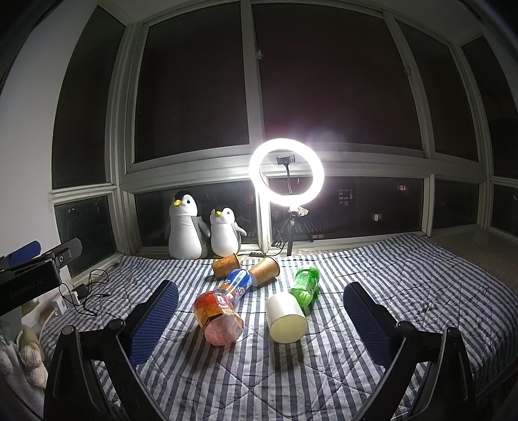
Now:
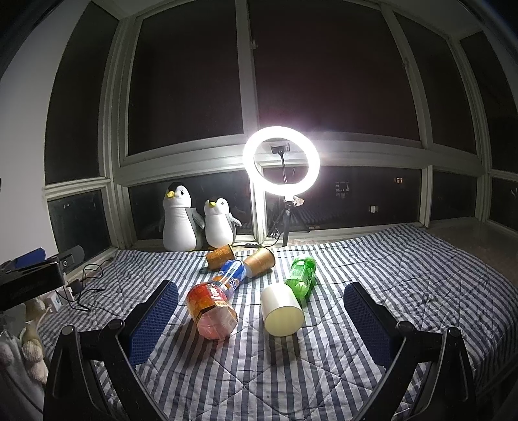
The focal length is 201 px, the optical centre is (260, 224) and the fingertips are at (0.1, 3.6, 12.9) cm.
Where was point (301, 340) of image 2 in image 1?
[305, 347]
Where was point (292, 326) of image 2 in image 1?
[296, 333]
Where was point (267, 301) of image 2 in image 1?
[272, 309]
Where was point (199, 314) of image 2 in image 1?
[206, 322]
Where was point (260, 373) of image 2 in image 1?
[265, 377]
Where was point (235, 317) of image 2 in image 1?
[241, 324]
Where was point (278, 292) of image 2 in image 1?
[283, 301]
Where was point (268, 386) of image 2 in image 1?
[273, 390]
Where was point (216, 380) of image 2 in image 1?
[223, 384]
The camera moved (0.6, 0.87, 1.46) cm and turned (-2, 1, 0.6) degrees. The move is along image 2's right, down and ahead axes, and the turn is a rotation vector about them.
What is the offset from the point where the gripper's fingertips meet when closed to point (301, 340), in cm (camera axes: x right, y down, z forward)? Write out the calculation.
In image 1: (305, 347)
Lens distortion: too large to triangulate
Estimated depth ≈ 31.5 cm
Right of the camera ≈ 7.6 cm
Down from the camera ≈ 21.1 cm
From the fingertips = (right, down, depth) - fingertips = (7.6, 21.1, 31.5) - (0.1, 3.6, 12.9) = (7.5, 17.5, 18.6) cm
Is that point where the fingertips would close? no
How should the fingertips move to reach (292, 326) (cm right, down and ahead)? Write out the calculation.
In image 1: (296, 333)
Lens distortion: too large to triangulate
Estimated depth ≈ 32.7 cm
Right of the camera ≈ 5.9 cm
Down from the camera ≈ 18.5 cm
From the fingertips = (right, down, depth) - fingertips = (5.9, 18.5, 32.7) - (0.1, 3.6, 12.9) = (5.8, 14.9, 19.8) cm
Is that point where the fingertips would close? no
